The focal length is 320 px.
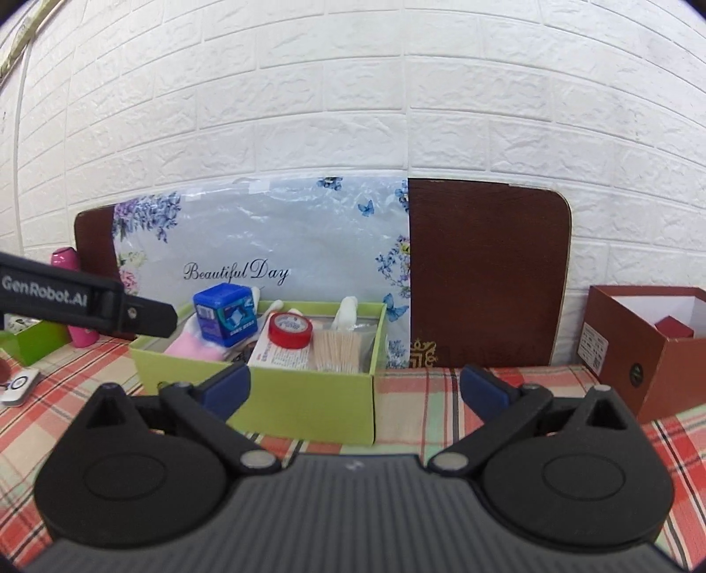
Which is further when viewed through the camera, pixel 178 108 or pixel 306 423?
pixel 178 108

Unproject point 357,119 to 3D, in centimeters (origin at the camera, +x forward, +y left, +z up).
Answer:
(37.5, -0.5, 20.8)

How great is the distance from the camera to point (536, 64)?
12.16 inches

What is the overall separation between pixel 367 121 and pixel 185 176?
282mm

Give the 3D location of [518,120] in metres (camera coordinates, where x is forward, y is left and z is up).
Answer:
(0.341, -0.210, 0.209)

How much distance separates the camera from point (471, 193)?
0.361 m

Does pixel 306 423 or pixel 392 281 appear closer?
pixel 306 423

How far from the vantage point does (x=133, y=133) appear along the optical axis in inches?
16.66

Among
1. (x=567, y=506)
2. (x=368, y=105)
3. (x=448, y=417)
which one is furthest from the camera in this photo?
(x=368, y=105)

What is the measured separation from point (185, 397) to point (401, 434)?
0.897 feet

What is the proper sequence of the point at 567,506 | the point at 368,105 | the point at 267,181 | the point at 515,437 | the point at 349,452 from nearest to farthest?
the point at 567,506, the point at 515,437, the point at 349,452, the point at 368,105, the point at 267,181

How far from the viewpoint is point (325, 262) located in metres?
0.410

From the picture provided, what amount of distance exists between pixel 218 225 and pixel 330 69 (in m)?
0.258

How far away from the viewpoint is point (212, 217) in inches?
16.44

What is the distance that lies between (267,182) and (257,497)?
40.1 centimetres

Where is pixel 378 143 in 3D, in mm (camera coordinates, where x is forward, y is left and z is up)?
(381, -31, 176)

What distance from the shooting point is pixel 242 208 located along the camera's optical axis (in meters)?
0.408

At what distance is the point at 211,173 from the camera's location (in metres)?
0.425

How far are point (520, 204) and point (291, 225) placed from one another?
0.284m

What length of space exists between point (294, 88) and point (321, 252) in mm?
225

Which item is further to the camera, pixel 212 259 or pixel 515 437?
pixel 212 259

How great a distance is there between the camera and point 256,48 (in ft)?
1.179

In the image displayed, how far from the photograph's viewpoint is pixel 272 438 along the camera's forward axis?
30.4 cm
